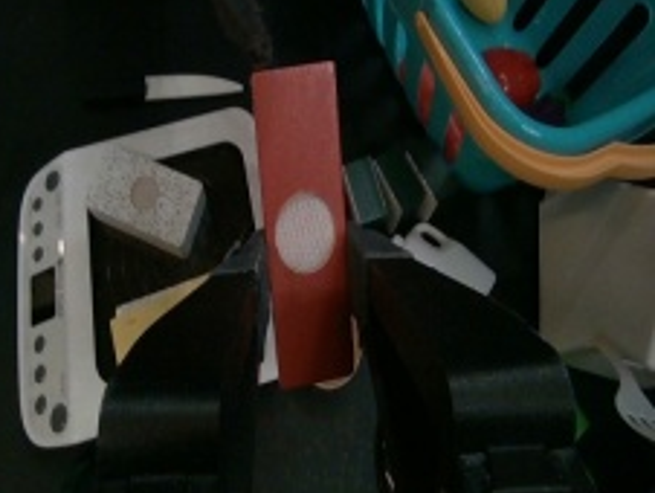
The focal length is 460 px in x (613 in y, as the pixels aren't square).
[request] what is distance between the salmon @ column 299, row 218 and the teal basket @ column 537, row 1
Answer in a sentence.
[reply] A string stretched from the salmon to the teal basket would measure 33.5 centimetres.
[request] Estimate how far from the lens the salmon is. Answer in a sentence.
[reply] From the look of it, the salmon is 13.2 centimetres from the camera.
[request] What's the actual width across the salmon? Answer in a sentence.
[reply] The salmon is roughly 2.3 centimetres across.
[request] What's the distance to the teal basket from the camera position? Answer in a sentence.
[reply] The range from the camera to the teal basket is 36.9 centimetres.
